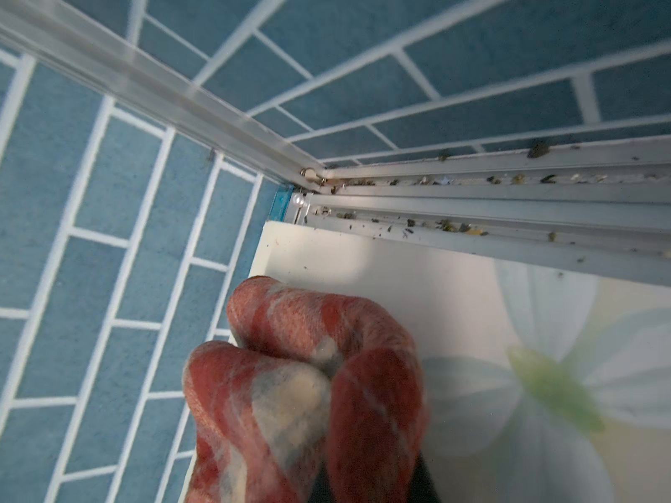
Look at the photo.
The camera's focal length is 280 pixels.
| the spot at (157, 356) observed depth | 11.1 in. |
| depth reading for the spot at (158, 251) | 10.7 in. |
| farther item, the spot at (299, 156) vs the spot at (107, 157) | The spot at (299, 156). |
